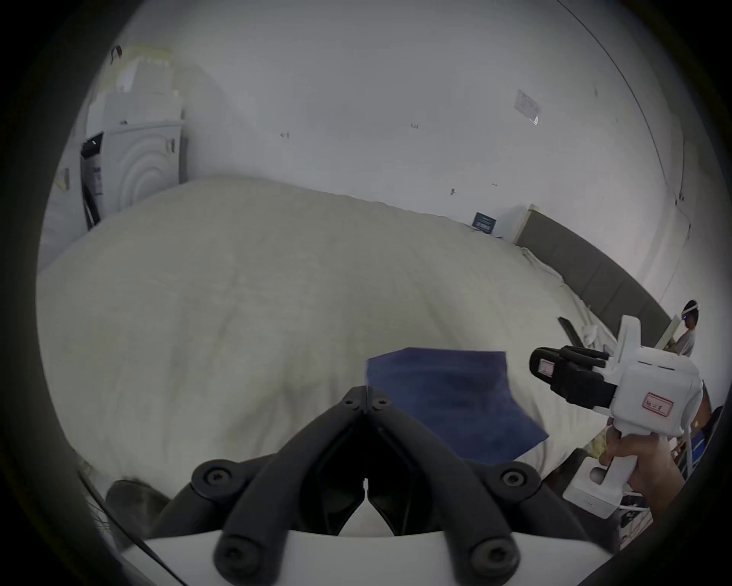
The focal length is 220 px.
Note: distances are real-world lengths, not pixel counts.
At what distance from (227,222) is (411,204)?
994 mm

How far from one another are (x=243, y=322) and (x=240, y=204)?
0.511 m

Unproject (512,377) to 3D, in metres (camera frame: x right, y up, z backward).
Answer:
(0.254, -0.145, -0.304)

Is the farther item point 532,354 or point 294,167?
point 294,167

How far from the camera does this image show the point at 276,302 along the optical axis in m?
0.304

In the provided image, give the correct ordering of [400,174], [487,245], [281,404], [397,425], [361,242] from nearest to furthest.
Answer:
[397,425] → [281,404] → [361,242] → [487,245] → [400,174]

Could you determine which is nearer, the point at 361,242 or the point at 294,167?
the point at 361,242

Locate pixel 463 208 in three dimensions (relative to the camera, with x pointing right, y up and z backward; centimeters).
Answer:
(61.1, 53.3, -120.7)

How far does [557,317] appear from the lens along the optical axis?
0.554 metres

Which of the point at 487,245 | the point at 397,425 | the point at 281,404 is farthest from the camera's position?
the point at 487,245

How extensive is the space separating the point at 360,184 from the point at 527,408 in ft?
3.845

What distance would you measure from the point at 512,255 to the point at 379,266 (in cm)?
88.4

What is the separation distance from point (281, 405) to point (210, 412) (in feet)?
0.253

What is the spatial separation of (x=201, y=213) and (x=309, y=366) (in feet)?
1.818

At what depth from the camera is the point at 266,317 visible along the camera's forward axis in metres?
0.276

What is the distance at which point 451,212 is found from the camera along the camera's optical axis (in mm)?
1215

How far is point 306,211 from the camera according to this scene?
64.3 centimetres

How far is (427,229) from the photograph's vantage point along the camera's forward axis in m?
0.846

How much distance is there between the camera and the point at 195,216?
44.8 centimetres

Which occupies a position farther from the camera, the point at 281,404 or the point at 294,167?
the point at 294,167

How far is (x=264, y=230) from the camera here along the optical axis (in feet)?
1.533

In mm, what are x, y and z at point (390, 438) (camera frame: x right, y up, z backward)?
(9, -54, -69)

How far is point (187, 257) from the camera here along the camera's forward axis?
31.8cm
